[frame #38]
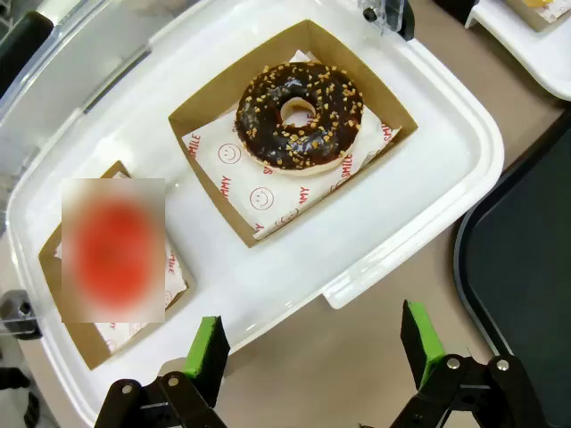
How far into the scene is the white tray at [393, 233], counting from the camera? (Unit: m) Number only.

0.225

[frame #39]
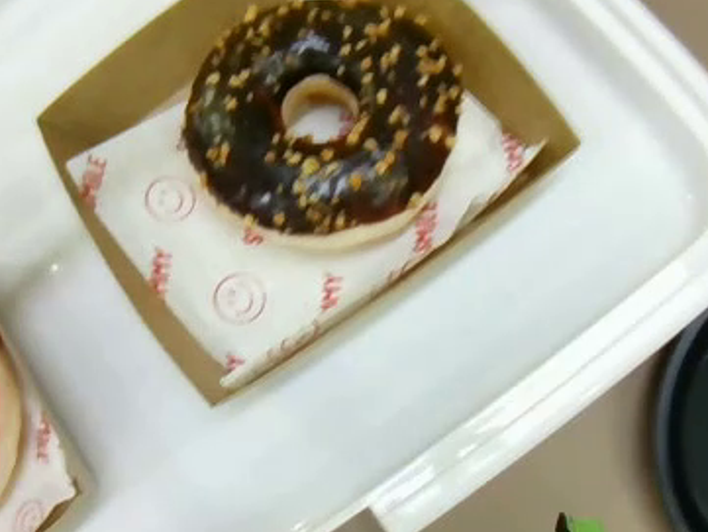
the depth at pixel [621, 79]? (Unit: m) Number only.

0.240

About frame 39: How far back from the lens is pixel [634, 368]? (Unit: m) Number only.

0.232

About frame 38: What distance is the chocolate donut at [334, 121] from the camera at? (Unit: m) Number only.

0.209

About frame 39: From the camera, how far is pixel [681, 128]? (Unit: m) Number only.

0.230

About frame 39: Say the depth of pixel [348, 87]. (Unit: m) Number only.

0.234

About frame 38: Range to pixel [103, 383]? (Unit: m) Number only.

0.256

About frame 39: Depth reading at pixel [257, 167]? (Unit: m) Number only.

0.219

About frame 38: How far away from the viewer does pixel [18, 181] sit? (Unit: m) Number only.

0.294

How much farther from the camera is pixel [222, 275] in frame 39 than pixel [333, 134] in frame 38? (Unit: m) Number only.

0.038

